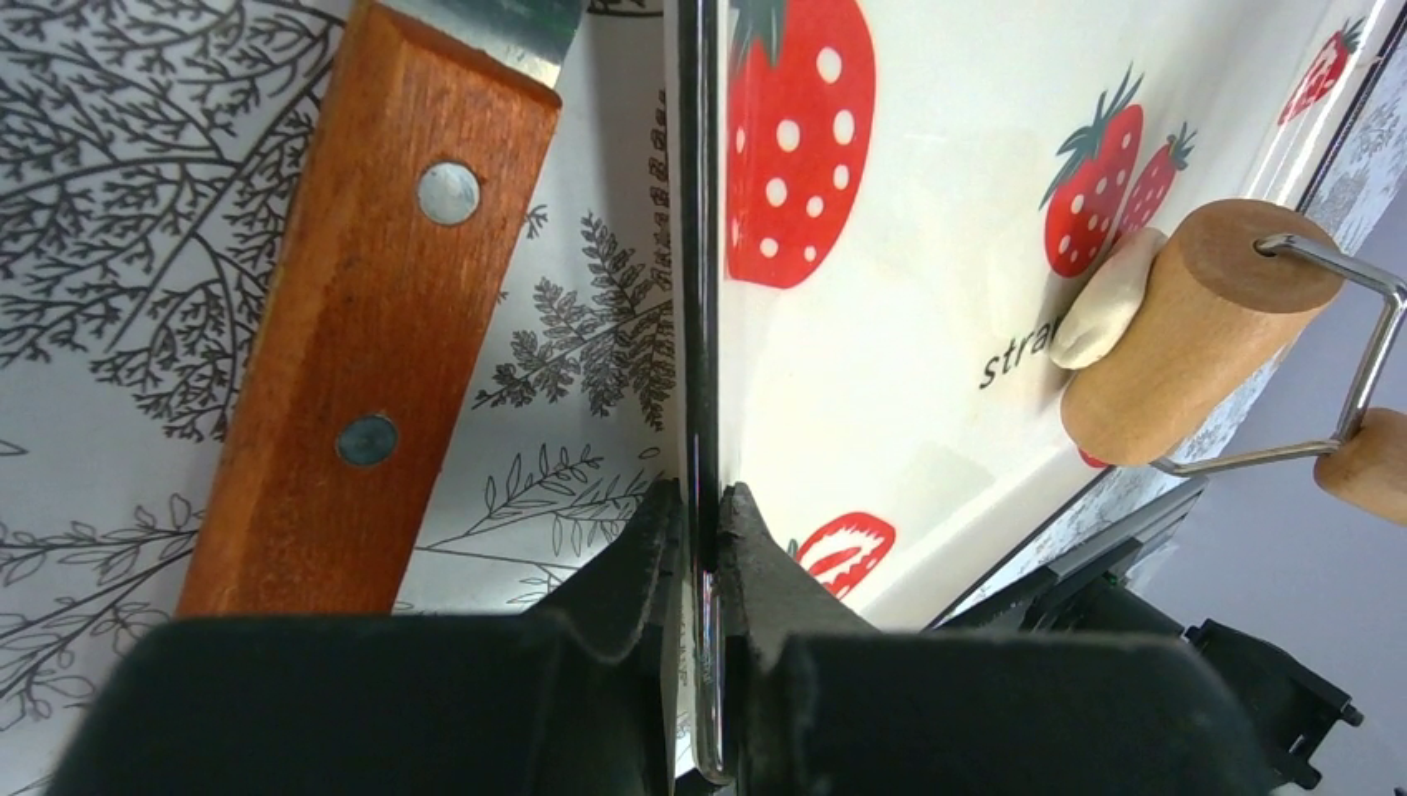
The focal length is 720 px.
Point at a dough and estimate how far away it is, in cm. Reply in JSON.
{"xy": [1107, 299], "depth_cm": 21.2}
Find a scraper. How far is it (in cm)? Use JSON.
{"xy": [359, 317], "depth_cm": 7.7}
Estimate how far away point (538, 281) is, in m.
0.105
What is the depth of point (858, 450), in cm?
18.8
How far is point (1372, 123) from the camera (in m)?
0.380
